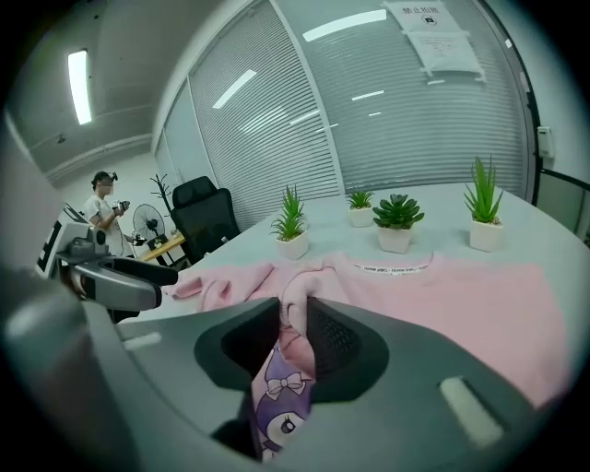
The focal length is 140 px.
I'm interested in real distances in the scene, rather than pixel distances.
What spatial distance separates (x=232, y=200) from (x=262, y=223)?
2.601ft

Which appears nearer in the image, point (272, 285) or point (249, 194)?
point (272, 285)

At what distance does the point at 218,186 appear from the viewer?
1.232m

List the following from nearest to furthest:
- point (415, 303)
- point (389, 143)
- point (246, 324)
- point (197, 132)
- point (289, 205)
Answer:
point (246, 324)
point (415, 303)
point (289, 205)
point (389, 143)
point (197, 132)

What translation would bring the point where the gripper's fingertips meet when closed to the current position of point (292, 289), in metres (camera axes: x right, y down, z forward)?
(0.005, -0.005, 0.003)

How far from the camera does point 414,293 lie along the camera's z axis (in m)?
0.118

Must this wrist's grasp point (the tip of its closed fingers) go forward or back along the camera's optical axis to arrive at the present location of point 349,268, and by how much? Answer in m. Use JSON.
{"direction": "forward", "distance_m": 0.083}

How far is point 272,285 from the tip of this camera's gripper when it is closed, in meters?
0.111

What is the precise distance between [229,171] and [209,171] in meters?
0.341

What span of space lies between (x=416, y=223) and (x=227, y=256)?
0.482 meters

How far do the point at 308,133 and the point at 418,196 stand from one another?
596 mm

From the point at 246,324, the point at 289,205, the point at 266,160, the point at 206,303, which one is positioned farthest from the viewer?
the point at 266,160

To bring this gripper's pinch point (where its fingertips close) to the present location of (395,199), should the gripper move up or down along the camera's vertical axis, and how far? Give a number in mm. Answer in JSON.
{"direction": "up", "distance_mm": 99}

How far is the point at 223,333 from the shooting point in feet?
0.172

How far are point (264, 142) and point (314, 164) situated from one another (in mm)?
374

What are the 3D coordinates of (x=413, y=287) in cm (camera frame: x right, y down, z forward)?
(13.7, 6.5, 12.7)

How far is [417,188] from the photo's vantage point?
0.435 meters

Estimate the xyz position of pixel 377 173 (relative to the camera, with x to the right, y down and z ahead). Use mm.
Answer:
(396, -275, 587)

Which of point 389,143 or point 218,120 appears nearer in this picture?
point 389,143

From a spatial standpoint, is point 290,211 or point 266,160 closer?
point 290,211

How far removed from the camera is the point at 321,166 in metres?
0.705

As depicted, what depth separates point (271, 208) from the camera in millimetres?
1019

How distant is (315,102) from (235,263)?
0.795 meters

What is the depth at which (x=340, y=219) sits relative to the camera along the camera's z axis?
1.259 feet

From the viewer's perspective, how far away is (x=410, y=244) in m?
0.194

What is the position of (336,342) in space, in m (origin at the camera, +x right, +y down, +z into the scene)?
(0.025, 0.066, 0.068)

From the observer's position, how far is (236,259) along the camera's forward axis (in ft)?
1.133
